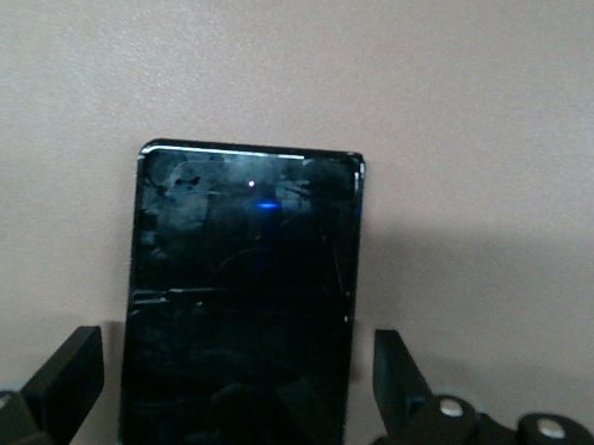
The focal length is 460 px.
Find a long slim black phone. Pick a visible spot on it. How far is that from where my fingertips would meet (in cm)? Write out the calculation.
Where the fingertips would meet: at (242, 340), depth ≈ 16.4 cm
Long slim black phone: at (247, 266), depth ≈ 14.7 cm
Ahead = object depth - fingertip depth = 14.7 - 16.4 = -1.7 cm
Right of the fingertips ≈ 0.3 cm
Down from the fingertips ≈ -3.0 cm
Total distance = sqrt(ahead^2 + right^2 + down^2) = sqrt((-1.7)^2 + 0.3^2 + (-3.0)^2) = 3.5 cm
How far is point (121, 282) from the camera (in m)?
0.15
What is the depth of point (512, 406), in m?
0.15
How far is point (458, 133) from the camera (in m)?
0.15
